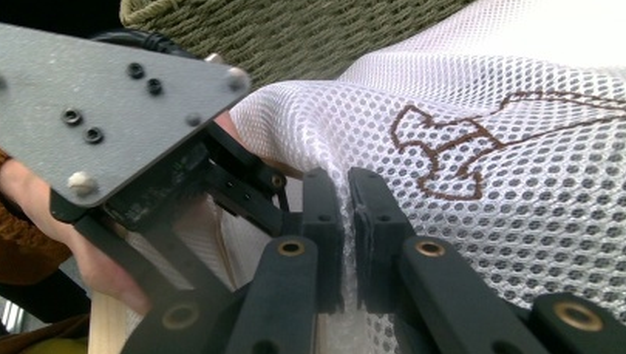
Out of the grey three-cornered metal plate at (99, 105) and the spot at pixel (261, 37), the one further from the camera is the spot at pixel (261, 37).
Measured from the camera, the closer of the spot at pixel (141, 197) and the spot at pixel (385, 224) is the spot at pixel (385, 224).
The straight-line distance between the grey three-cornered metal plate at (99, 105) and the spot at pixel (385, 224) is 7.9 cm.
From where the picture was taken, the spot at pixel (99, 306) is about 24.9 cm away.
The scene depth at the spot at pixel (231, 150) is 15.7 cm.
Seen from the camera, the spot at pixel (155, 221) lies at a depth of 13.9 cm.
The spot at pixel (180, 265) is at a depth of 14.0 cm.
